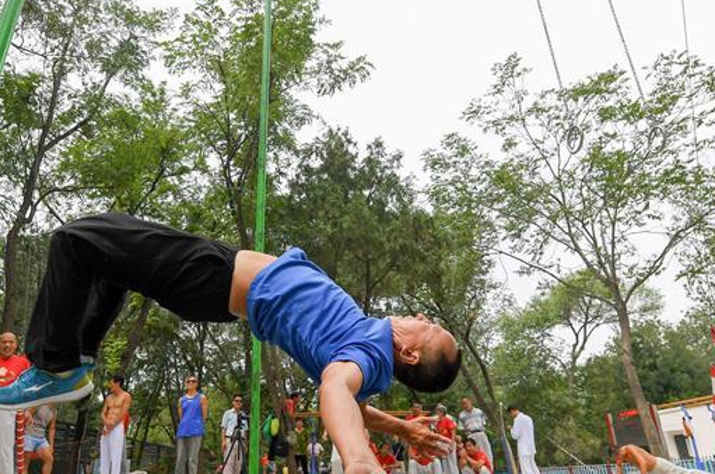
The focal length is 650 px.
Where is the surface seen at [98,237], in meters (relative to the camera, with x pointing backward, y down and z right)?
(-2.80, 0.00, -1.13)

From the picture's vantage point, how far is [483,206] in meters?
20.1

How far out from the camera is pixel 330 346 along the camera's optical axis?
2396 mm

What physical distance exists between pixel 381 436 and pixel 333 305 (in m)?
19.6

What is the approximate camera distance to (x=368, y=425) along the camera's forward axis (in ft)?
10.3

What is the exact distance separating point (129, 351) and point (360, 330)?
53.2ft

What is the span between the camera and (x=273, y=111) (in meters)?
17.8

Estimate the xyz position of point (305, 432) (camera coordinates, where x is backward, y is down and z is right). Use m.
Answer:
(-25.64, 7.72, -2.07)

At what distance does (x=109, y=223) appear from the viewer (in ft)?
9.43

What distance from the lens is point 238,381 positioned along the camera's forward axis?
25.9m

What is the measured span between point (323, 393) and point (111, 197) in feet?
55.8

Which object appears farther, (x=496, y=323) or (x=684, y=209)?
(x=496, y=323)

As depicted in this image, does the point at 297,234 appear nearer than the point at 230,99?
No

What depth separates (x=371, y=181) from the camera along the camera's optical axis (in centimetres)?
2283

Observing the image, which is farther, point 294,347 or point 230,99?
point 230,99

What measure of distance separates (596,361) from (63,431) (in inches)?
1227

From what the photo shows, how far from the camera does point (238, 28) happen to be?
17.0m

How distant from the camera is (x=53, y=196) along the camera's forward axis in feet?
57.3

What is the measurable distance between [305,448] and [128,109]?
14.7 metres

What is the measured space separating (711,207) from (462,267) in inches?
286

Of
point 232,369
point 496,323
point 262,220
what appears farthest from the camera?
point 496,323

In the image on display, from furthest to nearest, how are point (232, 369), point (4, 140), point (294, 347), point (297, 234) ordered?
1. point (232, 369)
2. point (297, 234)
3. point (4, 140)
4. point (294, 347)

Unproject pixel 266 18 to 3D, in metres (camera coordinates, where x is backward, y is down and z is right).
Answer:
(-4.80, -1.60, -0.67)
